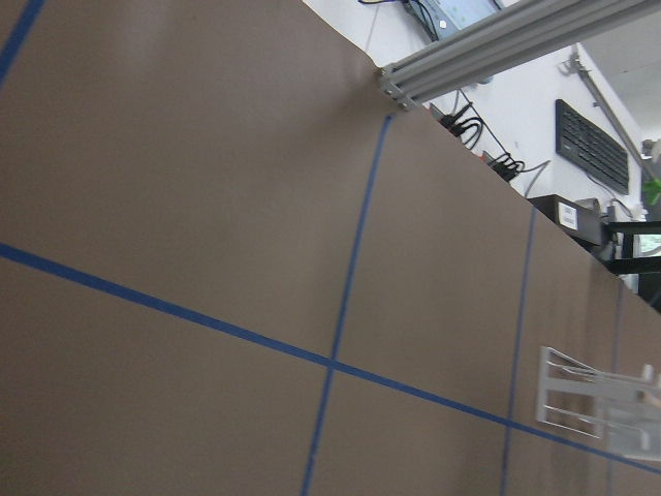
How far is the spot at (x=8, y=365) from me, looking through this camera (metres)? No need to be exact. 0.37 metres
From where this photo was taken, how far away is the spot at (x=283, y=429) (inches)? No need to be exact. 21 inches
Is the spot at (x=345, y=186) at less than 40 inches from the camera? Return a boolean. true
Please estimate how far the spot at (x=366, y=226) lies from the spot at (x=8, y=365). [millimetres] 411 millimetres
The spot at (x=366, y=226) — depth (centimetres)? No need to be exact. 63 centimetres
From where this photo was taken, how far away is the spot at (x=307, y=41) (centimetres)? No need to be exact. 59 centimetres
